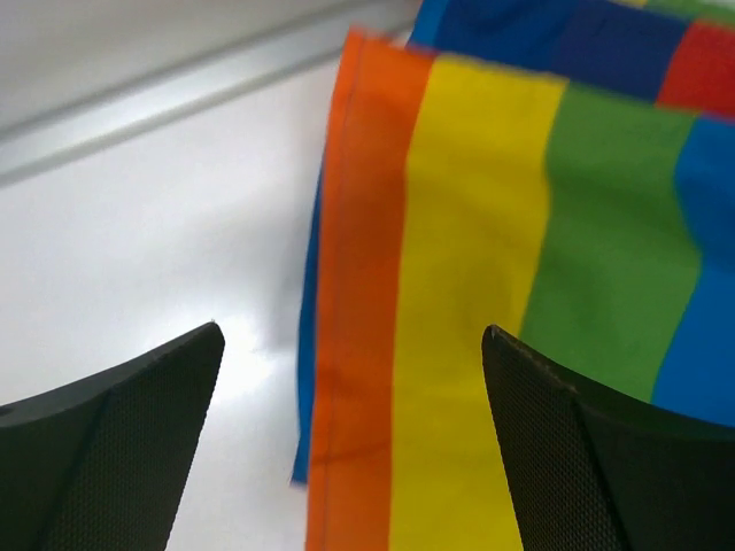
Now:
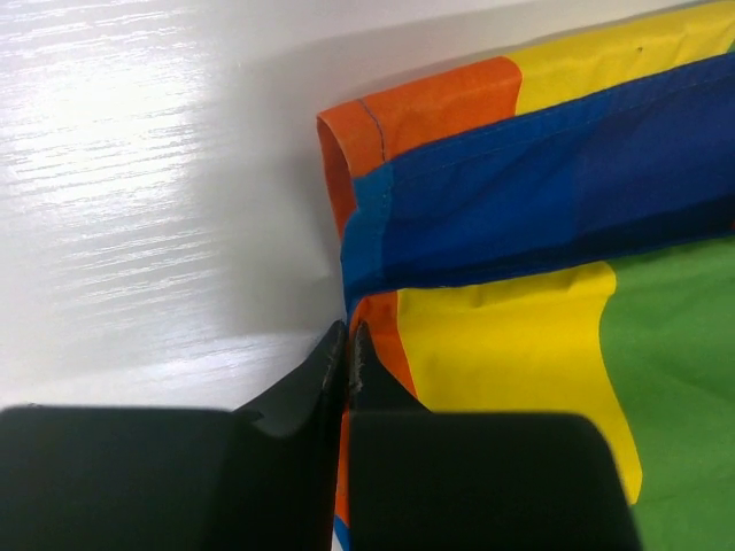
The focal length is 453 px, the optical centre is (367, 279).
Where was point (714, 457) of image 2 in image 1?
out of view
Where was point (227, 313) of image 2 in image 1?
out of view
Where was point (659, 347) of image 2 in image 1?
out of view
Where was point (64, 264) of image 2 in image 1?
out of view
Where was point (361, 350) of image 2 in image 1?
on the gripper
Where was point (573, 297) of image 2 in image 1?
out of view
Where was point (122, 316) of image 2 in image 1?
out of view
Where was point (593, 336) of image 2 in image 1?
out of view
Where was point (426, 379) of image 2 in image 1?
out of view
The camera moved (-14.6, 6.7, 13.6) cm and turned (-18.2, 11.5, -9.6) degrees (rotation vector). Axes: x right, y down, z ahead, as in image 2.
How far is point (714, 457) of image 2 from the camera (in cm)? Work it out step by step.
In image 1: out of view, so can't triangulate
Depth by eye ≈ 20.0 cm
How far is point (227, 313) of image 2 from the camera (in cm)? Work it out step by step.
In image 1: out of view, so can't triangulate
Depth by eye ≈ 14.5 cm
